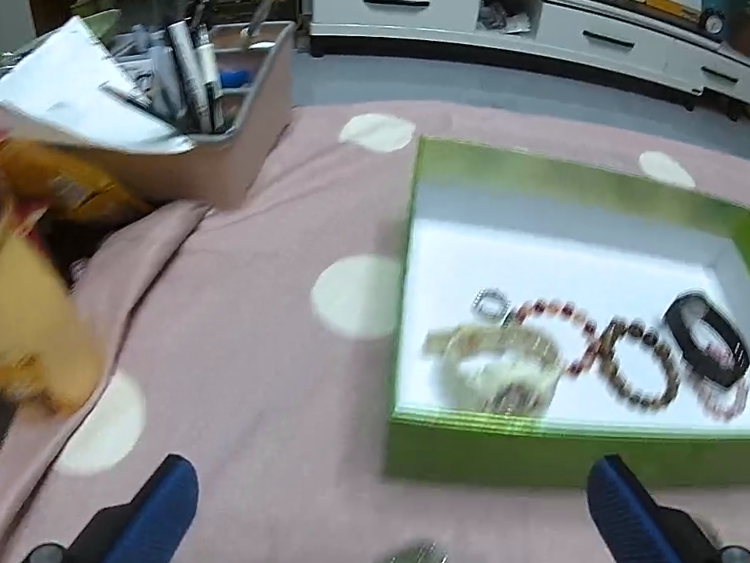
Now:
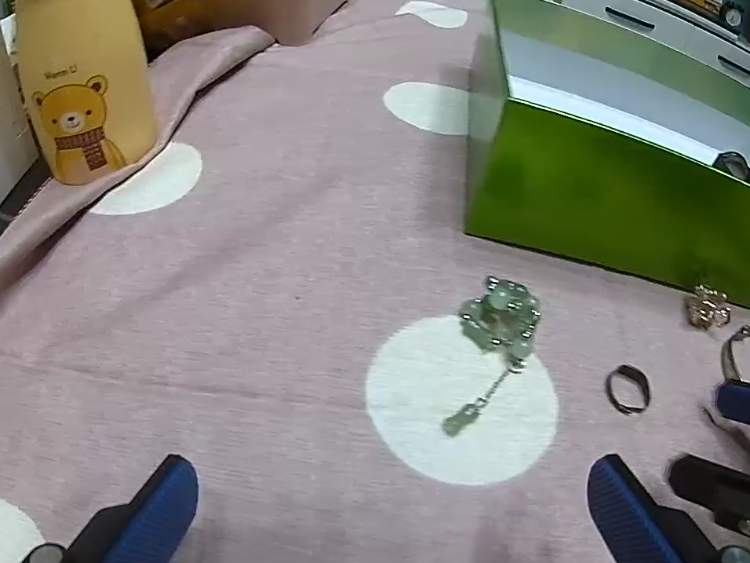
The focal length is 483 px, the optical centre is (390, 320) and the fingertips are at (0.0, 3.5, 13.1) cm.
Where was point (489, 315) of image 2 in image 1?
out of view
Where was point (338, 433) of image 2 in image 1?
out of view
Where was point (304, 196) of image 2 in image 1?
[234, 449]
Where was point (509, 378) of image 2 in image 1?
out of view
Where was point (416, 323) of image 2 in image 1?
out of view
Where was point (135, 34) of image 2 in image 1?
[54, 290]
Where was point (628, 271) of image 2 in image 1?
[547, 491]
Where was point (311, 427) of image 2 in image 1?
out of view
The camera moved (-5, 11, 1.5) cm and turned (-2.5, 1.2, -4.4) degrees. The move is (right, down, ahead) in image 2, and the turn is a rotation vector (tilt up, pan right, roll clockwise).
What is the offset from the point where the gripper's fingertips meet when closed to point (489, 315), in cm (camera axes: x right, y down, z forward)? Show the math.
Match in image 1: out of view, so can't triangulate
Depth ≈ 18.5 cm
Right of the camera = (x - centre x) · depth / focal length = (489 - 390) · 18.5 / 483 = 3.8 cm
Down from the camera = (y - centre y) · depth / focal length = (315 - 320) · 18.5 / 483 = -0.2 cm
From the fingertips = (right, down, depth) - fingertips = (3.8, -0.2, 18.5) - (0.0, 3.5, 13.1) = (3.8, -3.7, 5.4) cm
Between the fingers? no
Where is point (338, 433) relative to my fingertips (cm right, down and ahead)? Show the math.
Match in image 1: out of view, so can't triangulate
Depth ≈ 15.7 cm
Right of the camera = (x - centre x) · depth / focal length = (338 - 390) · 15.7 / 483 = -1.7 cm
Down from the camera = (y - centre y) · depth / focal length = (433 - 320) · 15.7 / 483 = 3.7 cm
From the fingertips = (right, down, depth) - fingertips = (-1.7, 3.7, 15.7) - (0.0, 3.5, 13.1) = (-1.7, 0.2, 2.6) cm
Between the fingers? no
